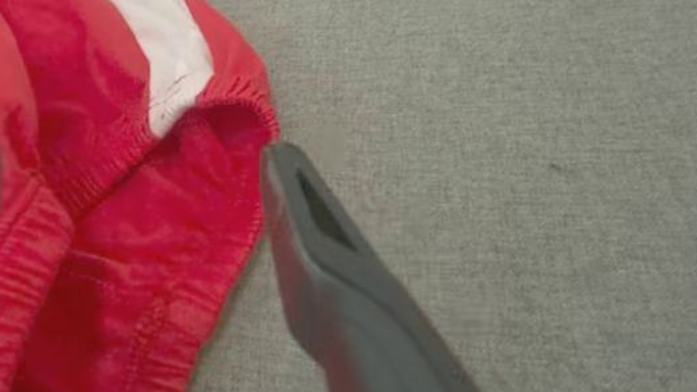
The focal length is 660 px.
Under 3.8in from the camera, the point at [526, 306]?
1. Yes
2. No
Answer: 2
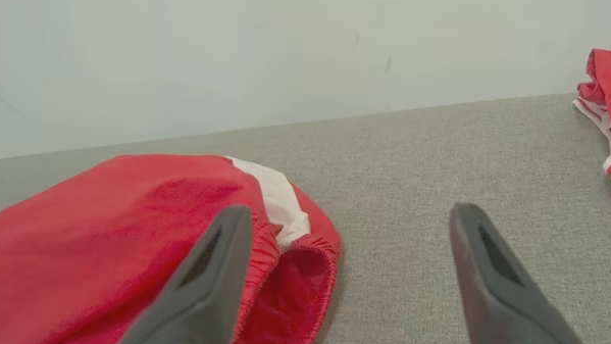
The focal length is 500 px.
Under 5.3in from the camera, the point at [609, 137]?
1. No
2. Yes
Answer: 1
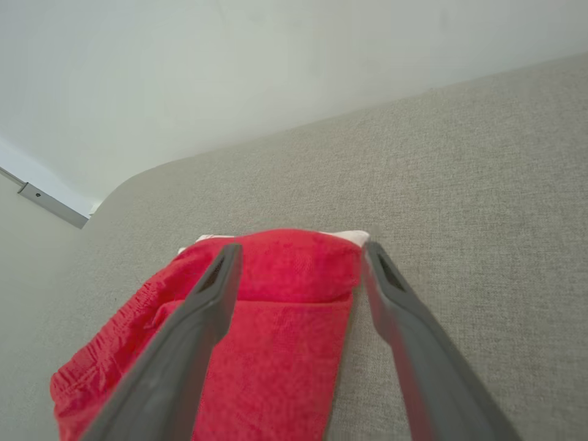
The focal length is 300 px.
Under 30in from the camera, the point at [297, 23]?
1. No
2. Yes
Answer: 2
